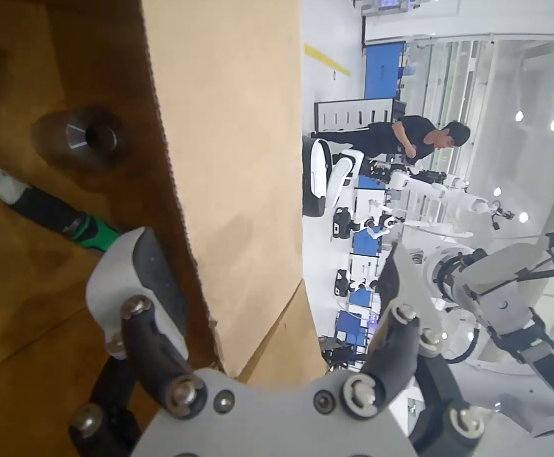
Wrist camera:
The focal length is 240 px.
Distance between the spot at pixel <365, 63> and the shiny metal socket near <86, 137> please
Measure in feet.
~21 feet
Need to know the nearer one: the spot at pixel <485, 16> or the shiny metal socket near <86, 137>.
the shiny metal socket near <86, 137>
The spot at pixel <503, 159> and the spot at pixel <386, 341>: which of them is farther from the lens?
the spot at pixel <503, 159>
